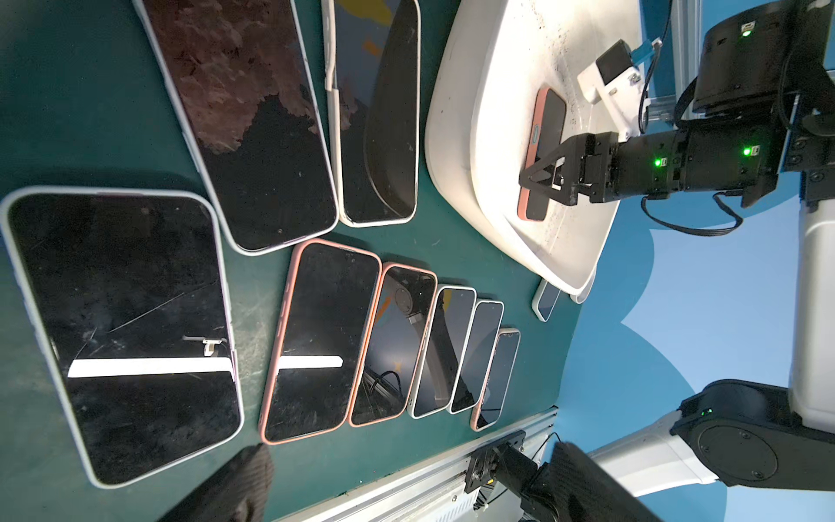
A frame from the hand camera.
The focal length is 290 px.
Question: Give me the in-plane correction for aiming the gripper at the top phone at column 227, row 46. In centimetres, please.
Answer: 9.4 cm left and 12.2 cm up, then it's aligned.

Question: Give me the in-plane correction for aiming the gripper at the pink-cased phone at column 311, row 242. In centimetres, please.
Answer: 6.9 cm left and 2.0 cm up, then it's aligned.

Question: In the approach direction, what's the distance between the fingertips and the pink-cased phone at column 311, row 242? In centimetres, please.
Answer: 13.0 cm forward.

